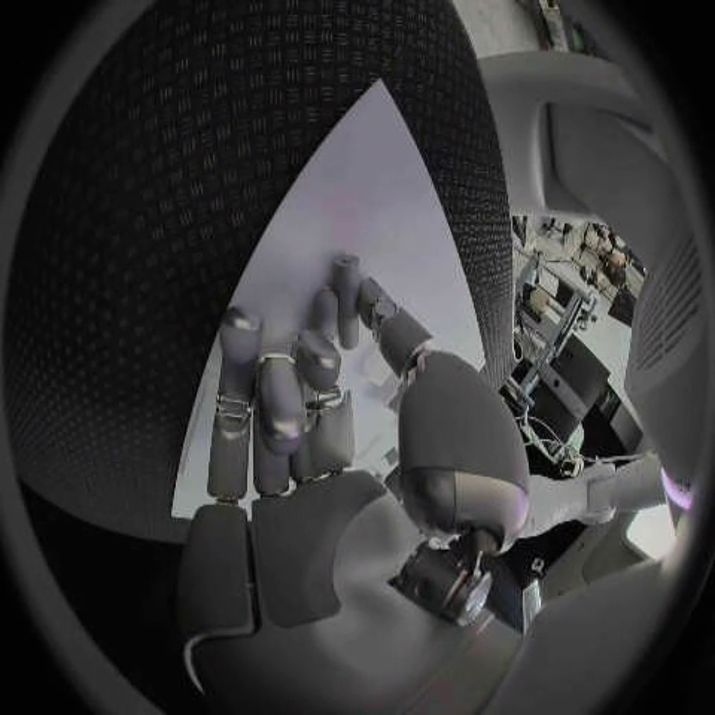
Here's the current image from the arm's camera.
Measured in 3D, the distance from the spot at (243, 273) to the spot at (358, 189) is 72 millimetres.
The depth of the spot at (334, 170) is 86 millimetres.
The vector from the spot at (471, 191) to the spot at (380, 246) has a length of 98 millimetres.
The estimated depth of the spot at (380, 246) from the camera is 121 millimetres.
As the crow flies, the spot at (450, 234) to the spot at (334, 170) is 105 millimetres.
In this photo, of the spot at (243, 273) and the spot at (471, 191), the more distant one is the spot at (471, 191).
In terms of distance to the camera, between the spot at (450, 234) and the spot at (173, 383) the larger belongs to the spot at (450, 234).
